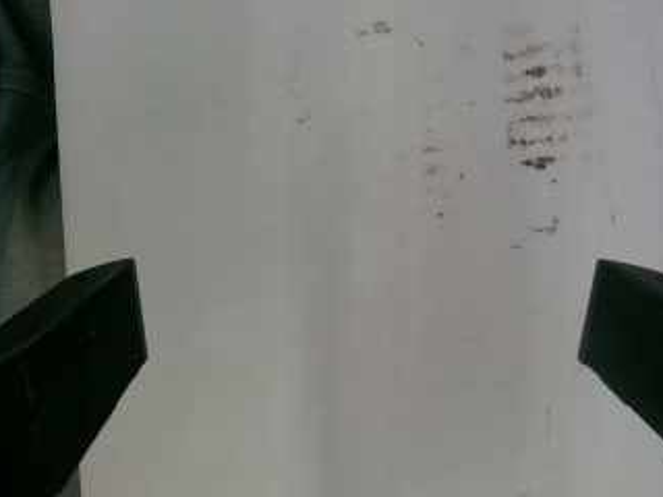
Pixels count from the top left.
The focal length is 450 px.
Operator: the depth at the bare tabletop at (295, 259)? (in cm) A rough figure will do. Number only.
Robot: 22
Operator: how far apart pixel (183, 158) and the bare tabletop at (295, 259)
(in cm) A rough figure will do. Number only.
Robot: 7
Operator: Compute the depth of pixel (659, 411) in camera coordinates. (in cm) A rough figure will do. Number only.
Robot: 8
Operator: How far does pixel (572, 454) lie from the point of view of this shot? (in cm) A rough figure will do. Number only.
Robot: 23
Operator: Find the distance between pixel (448, 365) and the camera. (in cm) A rough figure will do. Number only.
Robot: 22
Operator: Taking depth into account, what's the distance between pixel (529, 212) and pixel (572, 454)? (in cm) A rough figure will do. Number only.
Robot: 12
Operator: Depth estimate for pixel (529, 212), please. (in cm) A rough figure will do. Number only.
Robot: 22
